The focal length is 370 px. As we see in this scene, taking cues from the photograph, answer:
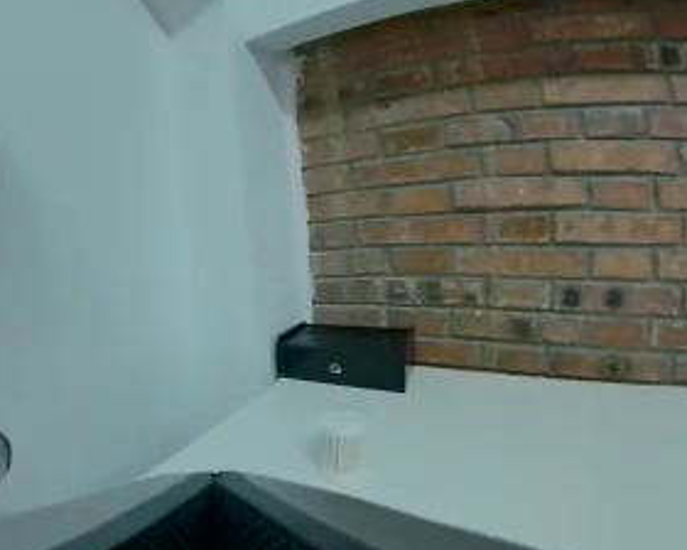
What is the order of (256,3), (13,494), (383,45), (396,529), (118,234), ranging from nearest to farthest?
(396,529), (13,494), (118,234), (256,3), (383,45)

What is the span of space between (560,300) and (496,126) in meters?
0.33

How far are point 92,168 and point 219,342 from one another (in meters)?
0.40

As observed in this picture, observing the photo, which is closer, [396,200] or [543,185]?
[543,185]

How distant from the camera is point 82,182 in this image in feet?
1.53

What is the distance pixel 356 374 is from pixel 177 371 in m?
0.34

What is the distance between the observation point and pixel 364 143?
0.76 m

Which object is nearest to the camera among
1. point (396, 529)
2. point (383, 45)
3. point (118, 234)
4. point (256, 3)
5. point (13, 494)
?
point (396, 529)

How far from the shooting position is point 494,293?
0.71 metres

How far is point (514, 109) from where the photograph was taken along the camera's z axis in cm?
66.0

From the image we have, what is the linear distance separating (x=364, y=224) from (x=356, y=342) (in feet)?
0.80

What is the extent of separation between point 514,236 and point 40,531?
750 mm

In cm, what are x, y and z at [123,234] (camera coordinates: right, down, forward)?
(-36.3, -7.4, 54.6)

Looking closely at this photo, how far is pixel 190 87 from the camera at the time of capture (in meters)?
0.64

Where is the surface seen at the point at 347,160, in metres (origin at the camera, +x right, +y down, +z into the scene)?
(0.013, -0.237, 0.776)

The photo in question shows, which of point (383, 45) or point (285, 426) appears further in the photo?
point (383, 45)

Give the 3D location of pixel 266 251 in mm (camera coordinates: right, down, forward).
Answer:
(-145, -46, 697)

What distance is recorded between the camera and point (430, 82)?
700 millimetres

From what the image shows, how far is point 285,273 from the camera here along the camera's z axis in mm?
760

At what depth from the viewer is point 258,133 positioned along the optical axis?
684 mm

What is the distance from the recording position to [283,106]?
768mm

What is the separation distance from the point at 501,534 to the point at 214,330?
1.875 ft
